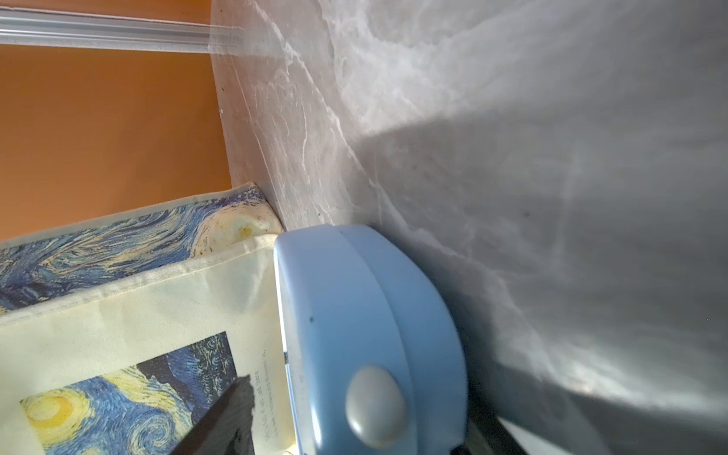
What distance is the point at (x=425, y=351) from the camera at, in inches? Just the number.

2.8

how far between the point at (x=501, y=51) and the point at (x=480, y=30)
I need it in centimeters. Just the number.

0.8

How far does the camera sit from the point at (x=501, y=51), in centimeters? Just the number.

6.4

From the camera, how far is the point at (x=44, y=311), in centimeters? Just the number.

19.7

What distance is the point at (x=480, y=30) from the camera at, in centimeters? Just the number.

6.8

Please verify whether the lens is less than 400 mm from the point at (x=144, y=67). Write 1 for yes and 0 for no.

0

